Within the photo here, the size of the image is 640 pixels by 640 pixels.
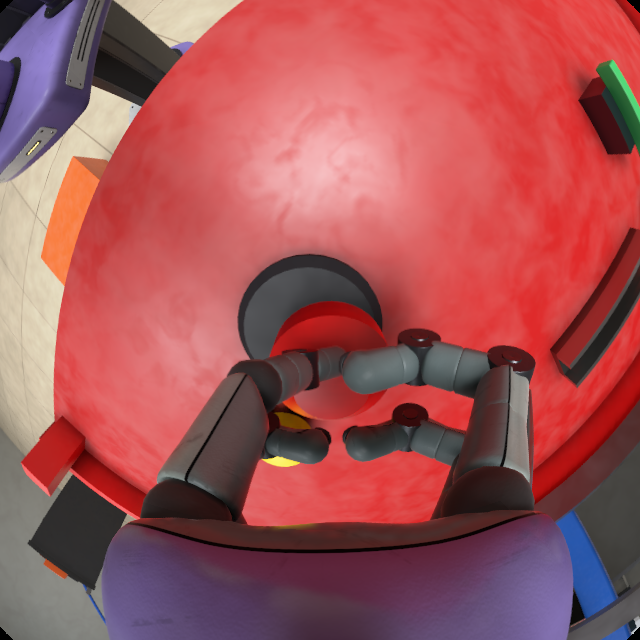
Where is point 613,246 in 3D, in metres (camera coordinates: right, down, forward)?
(0.340, -0.085, 0.165)

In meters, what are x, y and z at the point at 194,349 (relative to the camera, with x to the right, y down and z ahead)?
(-0.110, 0.026, 0.215)

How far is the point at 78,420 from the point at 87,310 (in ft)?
0.731

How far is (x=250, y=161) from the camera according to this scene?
15.9cm

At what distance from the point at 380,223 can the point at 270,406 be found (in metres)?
0.146

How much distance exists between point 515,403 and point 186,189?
22.0 cm

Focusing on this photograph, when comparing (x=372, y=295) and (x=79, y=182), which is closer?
(x=372, y=295)

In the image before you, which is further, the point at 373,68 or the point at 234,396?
the point at 373,68

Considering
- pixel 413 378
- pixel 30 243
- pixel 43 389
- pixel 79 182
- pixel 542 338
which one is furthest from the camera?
pixel 43 389

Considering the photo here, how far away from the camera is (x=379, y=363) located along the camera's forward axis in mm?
82

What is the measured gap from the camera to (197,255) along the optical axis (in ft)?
0.606

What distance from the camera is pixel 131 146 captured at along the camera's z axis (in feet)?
0.483

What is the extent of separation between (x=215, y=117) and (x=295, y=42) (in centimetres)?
8.5

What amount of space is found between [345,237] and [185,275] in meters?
0.126

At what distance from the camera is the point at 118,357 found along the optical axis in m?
0.222

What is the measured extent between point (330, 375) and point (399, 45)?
23.8cm

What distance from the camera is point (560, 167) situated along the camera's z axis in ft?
0.472

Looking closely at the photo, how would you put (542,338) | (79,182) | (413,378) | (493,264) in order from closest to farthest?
(413,378), (493,264), (542,338), (79,182)

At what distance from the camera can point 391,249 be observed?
182 mm

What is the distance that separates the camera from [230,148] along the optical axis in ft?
0.507

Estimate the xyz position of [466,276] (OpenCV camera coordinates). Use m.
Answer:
(0.116, -0.034, 0.188)

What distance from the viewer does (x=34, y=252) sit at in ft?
3.080

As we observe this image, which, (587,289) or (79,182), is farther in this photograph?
(79,182)
